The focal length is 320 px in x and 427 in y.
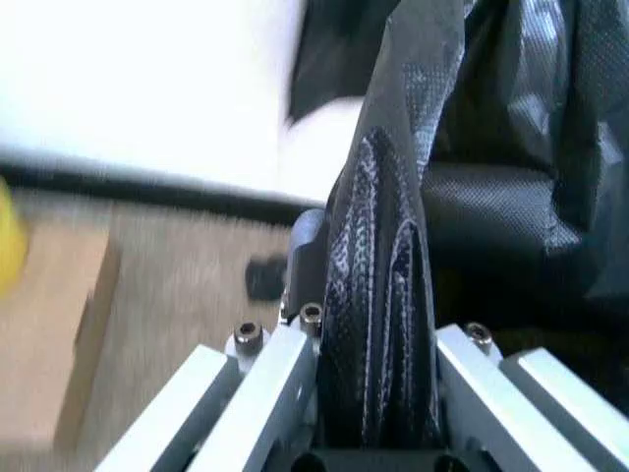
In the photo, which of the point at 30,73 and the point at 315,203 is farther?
the point at 315,203

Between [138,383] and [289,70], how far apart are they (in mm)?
336

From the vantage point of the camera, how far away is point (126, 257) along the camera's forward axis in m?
0.447

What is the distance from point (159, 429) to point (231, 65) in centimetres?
36.4

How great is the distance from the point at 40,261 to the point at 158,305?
132mm

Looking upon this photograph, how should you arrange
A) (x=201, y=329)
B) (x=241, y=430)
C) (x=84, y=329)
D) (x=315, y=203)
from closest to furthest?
(x=241, y=430) → (x=84, y=329) → (x=201, y=329) → (x=315, y=203)

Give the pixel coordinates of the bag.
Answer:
(383, 247)

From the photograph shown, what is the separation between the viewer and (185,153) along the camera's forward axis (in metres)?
0.443

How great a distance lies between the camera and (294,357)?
78 mm

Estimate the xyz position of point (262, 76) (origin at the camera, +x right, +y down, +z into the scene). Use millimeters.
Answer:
(-61, -147, 385)

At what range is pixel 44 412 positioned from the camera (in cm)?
29.1

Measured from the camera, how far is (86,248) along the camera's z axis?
0.377m

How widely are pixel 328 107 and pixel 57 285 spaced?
0.356 metres

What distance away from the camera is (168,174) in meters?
0.461

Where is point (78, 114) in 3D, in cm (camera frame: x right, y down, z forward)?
(-29.0, -11.5, 38.9)

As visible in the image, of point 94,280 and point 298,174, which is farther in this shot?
point 298,174

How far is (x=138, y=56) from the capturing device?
1.163 feet

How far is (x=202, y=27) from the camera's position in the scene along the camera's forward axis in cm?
34.2
